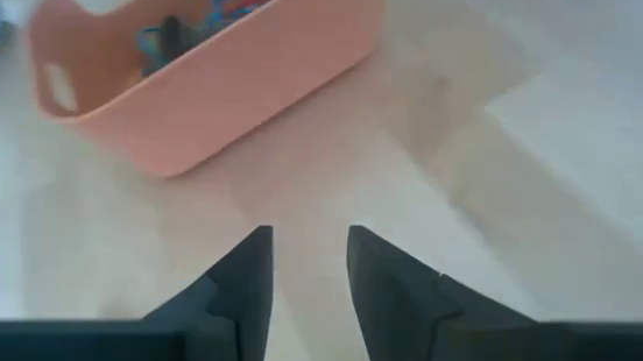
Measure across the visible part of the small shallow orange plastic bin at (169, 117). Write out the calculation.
True span ≈ 17.1 cm
Opposite edges: (34, 75), (334, 75)
Span in the image = 334 - 34 = 300 px
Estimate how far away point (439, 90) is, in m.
0.220
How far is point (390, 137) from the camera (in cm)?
21.3
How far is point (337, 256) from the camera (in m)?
0.186
